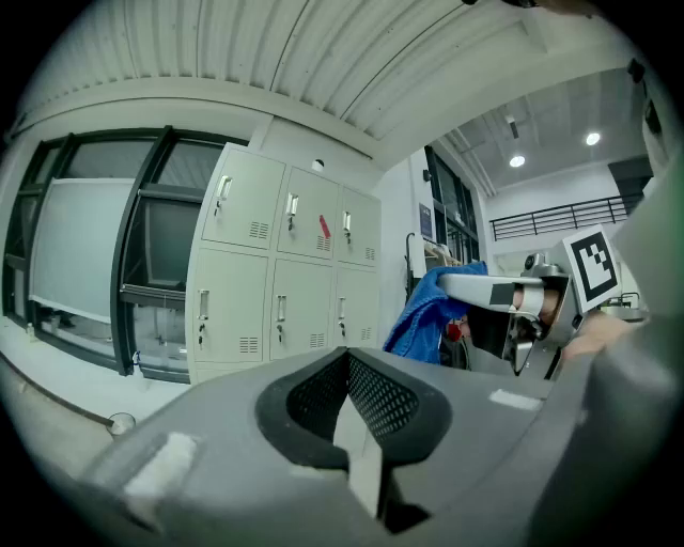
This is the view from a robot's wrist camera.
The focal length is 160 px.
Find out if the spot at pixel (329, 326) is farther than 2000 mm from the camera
No.
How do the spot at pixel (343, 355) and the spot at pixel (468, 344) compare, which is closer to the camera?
The spot at pixel (343, 355).
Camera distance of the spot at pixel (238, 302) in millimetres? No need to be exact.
Approx. 524 mm.
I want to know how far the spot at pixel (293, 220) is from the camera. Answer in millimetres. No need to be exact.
Approx. 661 mm.
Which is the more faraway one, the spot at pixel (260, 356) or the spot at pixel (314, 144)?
The spot at pixel (314, 144).
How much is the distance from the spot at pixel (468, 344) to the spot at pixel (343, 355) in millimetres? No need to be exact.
Approx. 2084 mm.
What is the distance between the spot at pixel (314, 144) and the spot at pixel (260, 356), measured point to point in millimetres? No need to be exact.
Approx. 1633 mm.
